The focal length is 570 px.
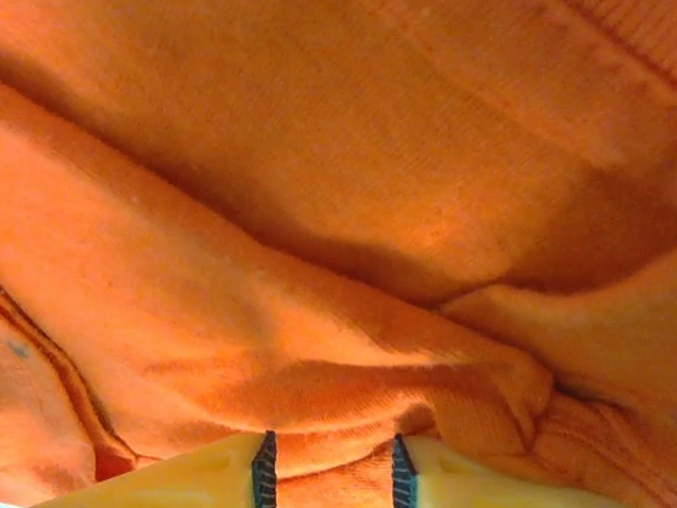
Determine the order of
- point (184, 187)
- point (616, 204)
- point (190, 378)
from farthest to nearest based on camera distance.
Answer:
point (190, 378), point (184, 187), point (616, 204)

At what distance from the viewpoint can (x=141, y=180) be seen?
0.249 feet

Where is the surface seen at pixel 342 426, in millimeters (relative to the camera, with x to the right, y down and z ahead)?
(1, 28, 91)

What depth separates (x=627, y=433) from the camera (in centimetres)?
7.4

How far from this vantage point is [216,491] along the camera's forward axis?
7.0cm

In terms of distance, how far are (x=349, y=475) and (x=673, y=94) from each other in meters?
0.083

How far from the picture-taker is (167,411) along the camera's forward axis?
126 mm

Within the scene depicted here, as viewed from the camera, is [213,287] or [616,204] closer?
[616,204]

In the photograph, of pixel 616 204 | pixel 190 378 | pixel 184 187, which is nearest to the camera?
pixel 616 204

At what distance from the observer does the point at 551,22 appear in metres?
0.047

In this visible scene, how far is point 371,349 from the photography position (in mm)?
77

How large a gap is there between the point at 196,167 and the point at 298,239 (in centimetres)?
1.6

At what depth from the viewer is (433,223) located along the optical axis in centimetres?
6.6

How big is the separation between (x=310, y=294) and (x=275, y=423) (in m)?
0.033

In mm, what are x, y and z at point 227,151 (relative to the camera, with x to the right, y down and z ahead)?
(-14, -13, 69)

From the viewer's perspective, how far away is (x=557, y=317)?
0.218 feet

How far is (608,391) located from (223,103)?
0.059m

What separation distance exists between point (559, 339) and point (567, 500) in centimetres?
1.9

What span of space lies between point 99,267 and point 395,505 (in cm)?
6.3

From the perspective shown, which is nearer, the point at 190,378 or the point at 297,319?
the point at 297,319

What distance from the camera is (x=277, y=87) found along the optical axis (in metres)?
0.060

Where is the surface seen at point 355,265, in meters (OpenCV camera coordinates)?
(0.002, 0.002, 0.076)
